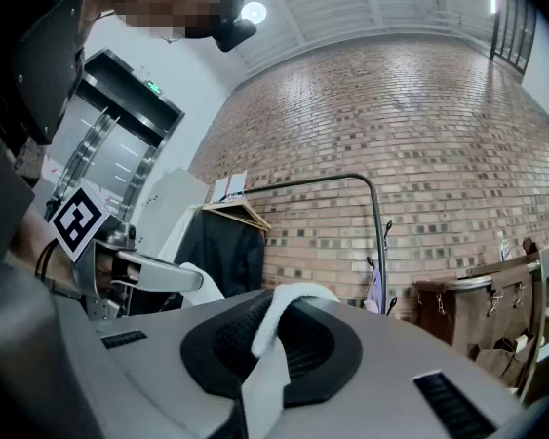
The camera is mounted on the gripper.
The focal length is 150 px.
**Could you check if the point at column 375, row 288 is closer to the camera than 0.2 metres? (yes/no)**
no

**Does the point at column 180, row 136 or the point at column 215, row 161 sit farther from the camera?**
the point at column 180, row 136

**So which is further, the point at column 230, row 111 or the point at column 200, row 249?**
the point at column 230, row 111

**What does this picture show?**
A wide-angle view of a room with a tall brick wall, a metal clothes rail with a dark garment on a hanger, and a grey device with a white strap in the foreground.

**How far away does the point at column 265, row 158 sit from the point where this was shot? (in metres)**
1.27 metres

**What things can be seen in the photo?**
A brick wall, a metal clothes rail, a dark garment on a hanger, a brown bag-like container, a black-and-white square marker and a white strap are in view.

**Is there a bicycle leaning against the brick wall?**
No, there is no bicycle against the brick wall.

